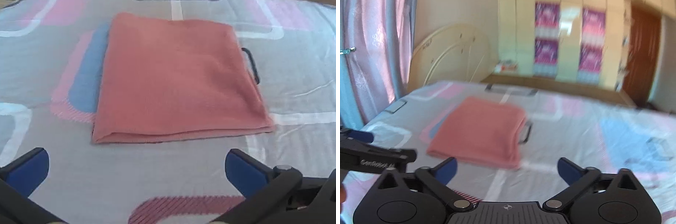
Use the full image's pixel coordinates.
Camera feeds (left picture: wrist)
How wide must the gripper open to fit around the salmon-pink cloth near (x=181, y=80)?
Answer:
24 centimetres.
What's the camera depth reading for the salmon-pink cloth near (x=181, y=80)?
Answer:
42 centimetres.
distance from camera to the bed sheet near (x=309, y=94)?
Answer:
42 centimetres.
